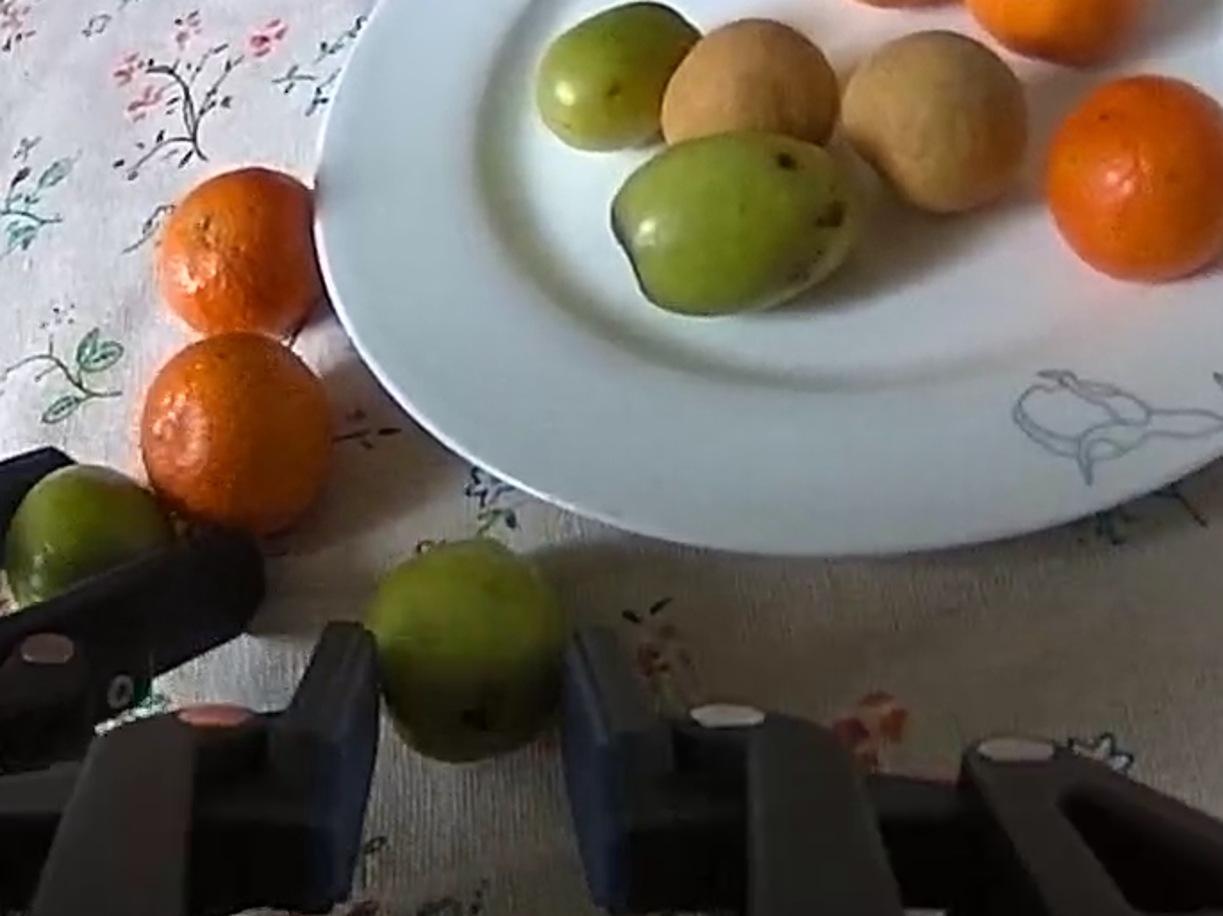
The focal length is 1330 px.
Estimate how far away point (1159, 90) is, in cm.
16.5
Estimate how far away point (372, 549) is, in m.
0.209
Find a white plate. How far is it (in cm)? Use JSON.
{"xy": [959, 390], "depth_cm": 17.5}
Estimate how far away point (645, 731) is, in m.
0.104
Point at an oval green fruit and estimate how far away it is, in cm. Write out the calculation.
Location: (602, 75)
Edge pixels: (576, 146), (640, 2)
Apparent span = sqrt((640 - 576)^2 + (146 - 2)^2) = 158 px
Real span: about 2.8 cm
Depth = focal length * real span / apparent span = 1330 * 2.8 / 158 = 23.6 cm
